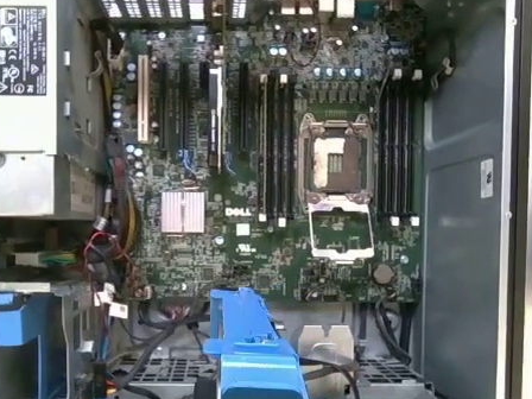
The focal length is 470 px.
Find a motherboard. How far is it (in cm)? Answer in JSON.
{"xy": [270, 133], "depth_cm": 49.0}
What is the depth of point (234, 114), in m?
0.490
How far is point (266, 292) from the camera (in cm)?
50.1
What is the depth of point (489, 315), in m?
0.364
